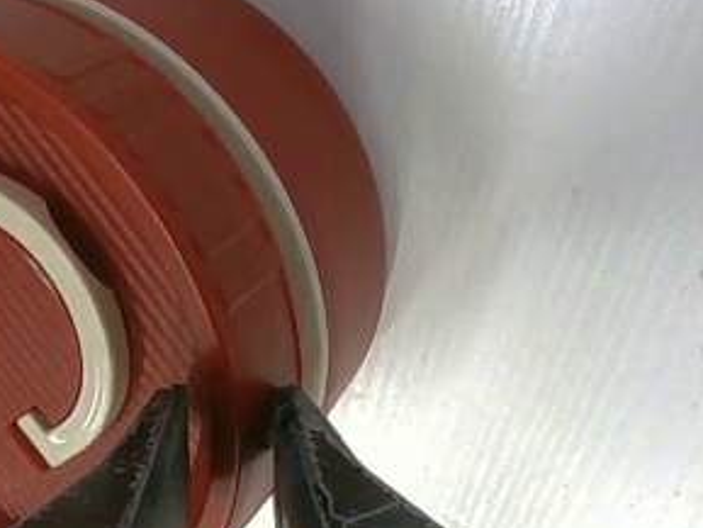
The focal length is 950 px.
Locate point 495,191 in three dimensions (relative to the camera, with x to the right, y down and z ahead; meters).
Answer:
(0.026, -0.013, 0.179)

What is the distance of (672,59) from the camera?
0.157m

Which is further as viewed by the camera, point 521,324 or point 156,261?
point 521,324

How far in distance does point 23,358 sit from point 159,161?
0.156 feet

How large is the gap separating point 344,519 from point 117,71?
0.077 meters

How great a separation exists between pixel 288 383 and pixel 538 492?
81 millimetres

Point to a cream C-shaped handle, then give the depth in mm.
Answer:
(91, 344), 144 mm

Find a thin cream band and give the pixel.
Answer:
[271, 193]

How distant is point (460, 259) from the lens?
0.188 meters

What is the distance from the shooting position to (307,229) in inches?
6.03

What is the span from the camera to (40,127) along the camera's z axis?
5.30 inches

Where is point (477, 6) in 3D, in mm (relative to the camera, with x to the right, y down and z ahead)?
(21, -44, 165)

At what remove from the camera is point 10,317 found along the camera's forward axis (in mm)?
151

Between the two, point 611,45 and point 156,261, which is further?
point 611,45

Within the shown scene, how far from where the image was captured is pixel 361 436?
0.719 feet

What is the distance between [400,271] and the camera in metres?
0.195

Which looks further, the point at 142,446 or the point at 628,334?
the point at 628,334

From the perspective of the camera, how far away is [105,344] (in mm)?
142
